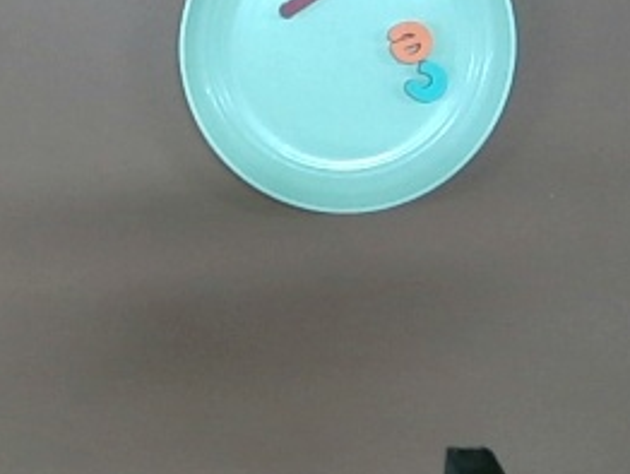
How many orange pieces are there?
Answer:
Just one
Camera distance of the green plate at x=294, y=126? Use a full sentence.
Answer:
From the viewpoint of this photo, the green plate at x=294, y=126 is 22.5 inches away.
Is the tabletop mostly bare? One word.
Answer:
Yes
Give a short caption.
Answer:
Foam pieces on a round plate
